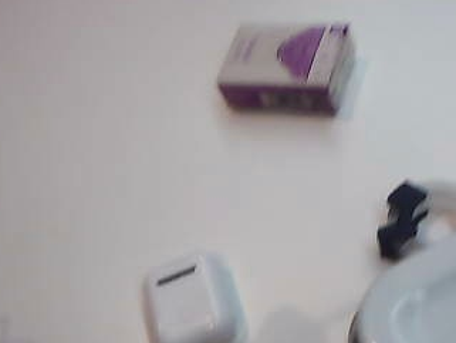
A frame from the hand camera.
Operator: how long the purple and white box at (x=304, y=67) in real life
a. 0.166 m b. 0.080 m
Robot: b
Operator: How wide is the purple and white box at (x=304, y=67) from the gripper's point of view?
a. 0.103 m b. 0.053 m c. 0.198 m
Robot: b
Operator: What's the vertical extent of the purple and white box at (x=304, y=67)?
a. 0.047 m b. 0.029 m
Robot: b
